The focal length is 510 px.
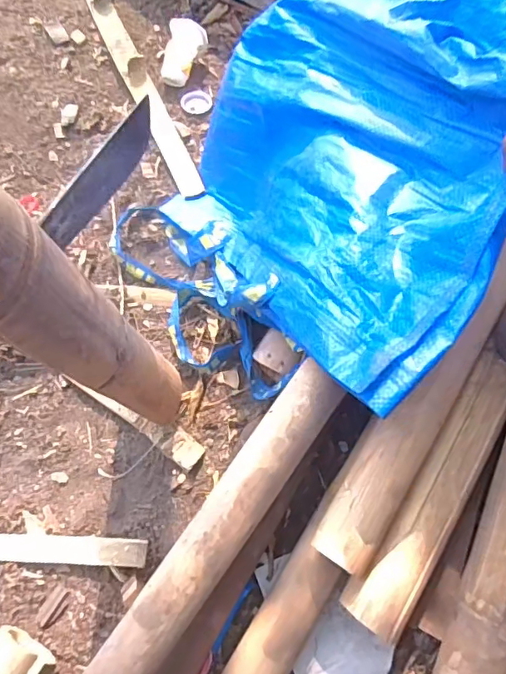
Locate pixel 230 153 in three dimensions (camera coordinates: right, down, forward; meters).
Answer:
(-0.033, -0.264, 0.741)

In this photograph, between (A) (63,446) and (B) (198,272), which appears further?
(B) (198,272)

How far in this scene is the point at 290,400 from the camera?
1.822 feet

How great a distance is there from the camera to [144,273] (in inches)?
29.63

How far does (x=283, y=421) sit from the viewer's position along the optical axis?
54.7 centimetres

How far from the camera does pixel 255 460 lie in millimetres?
536

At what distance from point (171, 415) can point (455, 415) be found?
35.9 centimetres

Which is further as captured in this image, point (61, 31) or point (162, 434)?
point (61, 31)

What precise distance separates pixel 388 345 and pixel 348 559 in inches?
8.81

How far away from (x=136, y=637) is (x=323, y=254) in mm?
422

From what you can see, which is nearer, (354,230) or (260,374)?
(354,230)

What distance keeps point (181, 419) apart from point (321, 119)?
1.380ft

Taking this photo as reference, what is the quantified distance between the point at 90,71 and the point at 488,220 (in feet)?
2.417

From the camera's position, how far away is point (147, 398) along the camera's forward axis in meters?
0.575

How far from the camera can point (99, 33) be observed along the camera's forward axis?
0.894 m

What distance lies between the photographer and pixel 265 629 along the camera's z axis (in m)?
0.565

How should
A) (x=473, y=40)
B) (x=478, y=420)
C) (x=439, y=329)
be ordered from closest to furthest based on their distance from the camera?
(x=439, y=329)
(x=473, y=40)
(x=478, y=420)

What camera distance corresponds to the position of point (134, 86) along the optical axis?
0.854 metres

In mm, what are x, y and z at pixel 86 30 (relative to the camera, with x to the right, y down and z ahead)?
(-290, -535, 898)

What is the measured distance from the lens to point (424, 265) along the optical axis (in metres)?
0.503

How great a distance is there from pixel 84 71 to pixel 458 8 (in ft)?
2.048

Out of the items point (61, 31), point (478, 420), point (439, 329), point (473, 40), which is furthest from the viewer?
point (61, 31)

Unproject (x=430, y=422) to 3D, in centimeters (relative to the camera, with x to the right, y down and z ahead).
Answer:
(19.7, 9.5, 57.1)
